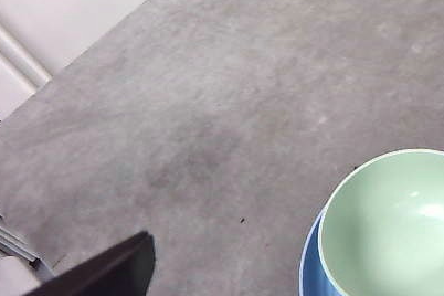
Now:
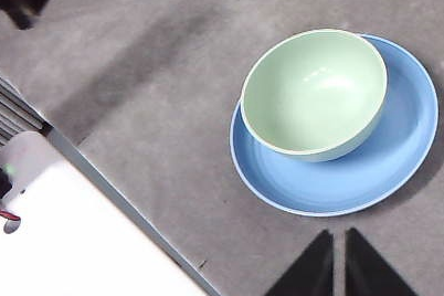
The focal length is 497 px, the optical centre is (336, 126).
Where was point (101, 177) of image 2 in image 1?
out of view
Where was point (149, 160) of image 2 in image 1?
hidden
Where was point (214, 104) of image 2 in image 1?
[191, 213]
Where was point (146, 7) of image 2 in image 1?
[130, 119]
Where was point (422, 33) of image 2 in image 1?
[400, 121]
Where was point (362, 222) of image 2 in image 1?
out of view
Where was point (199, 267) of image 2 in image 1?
out of view
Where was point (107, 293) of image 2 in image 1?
out of view
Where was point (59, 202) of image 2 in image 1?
out of view
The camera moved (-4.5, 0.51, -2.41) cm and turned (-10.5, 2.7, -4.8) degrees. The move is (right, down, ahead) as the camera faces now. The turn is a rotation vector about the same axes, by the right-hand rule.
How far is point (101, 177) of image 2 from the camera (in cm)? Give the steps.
Match in image 1: out of view, so can't triangulate
Depth ≈ 52.2 cm
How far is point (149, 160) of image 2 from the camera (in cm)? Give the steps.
Match in image 1: hidden, so can't triangulate
Depth ≈ 51.5 cm
